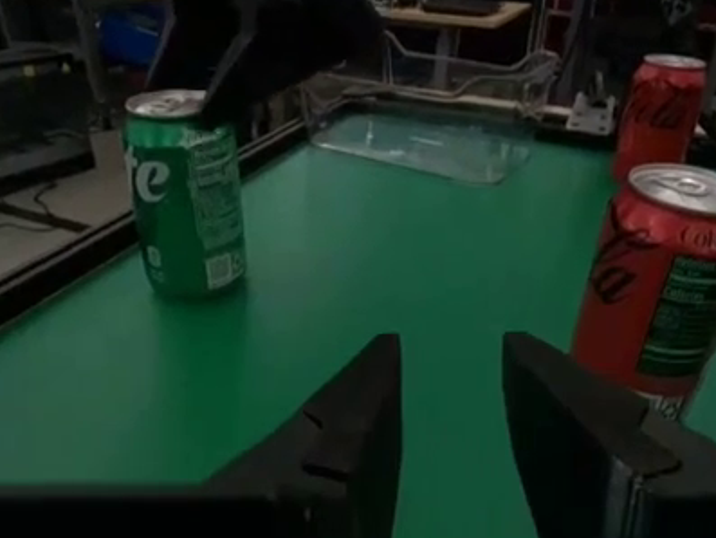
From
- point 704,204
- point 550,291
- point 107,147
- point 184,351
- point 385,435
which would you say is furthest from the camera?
point 107,147

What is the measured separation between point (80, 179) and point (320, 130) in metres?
2.44

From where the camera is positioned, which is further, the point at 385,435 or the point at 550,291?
the point at 550,291

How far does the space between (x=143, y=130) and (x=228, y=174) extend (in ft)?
0.18

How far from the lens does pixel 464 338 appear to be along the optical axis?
357 mm

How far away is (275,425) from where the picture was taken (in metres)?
0.29

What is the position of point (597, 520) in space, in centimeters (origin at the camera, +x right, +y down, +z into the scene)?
(2.8, 2.9, 6.6)

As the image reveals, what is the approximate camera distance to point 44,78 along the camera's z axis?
256.5 cm

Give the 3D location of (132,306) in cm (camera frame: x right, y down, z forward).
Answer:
(-14.4, 2.4, 38.4)

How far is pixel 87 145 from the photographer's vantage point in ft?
9.37

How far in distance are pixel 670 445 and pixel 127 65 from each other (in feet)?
12.29

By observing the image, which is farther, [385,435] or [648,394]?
[648,394]

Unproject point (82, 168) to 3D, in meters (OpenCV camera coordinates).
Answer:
(-1.315, -0.480, 2.860)

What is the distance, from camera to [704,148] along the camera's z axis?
24.82 inches

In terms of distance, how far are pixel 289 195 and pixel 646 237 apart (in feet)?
1.17

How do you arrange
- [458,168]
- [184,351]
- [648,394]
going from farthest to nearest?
[458,168], [184,351], [648,394]

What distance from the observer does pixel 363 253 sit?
17.60 inches

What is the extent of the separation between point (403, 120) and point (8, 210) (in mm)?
2302

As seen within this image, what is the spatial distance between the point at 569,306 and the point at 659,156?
0.23m

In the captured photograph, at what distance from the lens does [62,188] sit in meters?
2.67

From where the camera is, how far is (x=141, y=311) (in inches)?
14.87

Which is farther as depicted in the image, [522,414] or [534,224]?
[534,224]

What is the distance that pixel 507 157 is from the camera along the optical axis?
61.8 centimetres
